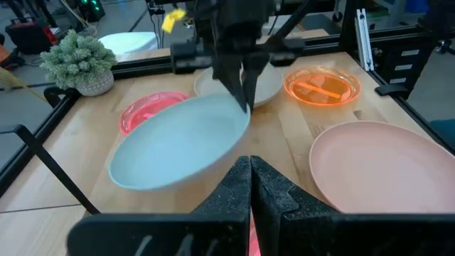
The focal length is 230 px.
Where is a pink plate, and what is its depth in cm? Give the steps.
Location: (152, 103)
Edges: (119, 125), (174, 91)
Span in the image = √((174 - 119)² + (125 - 91)²) = 65 px
Actual span ≈ 14.2 cm
Depth = focal length · actual span / span in the image = 230 · 14.2 / 65 = 50.2 cm
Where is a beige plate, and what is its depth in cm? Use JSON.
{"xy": [207, 86], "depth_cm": 53.4}
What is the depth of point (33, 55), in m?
3.217
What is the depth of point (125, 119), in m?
0.486
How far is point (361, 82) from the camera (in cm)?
50.3
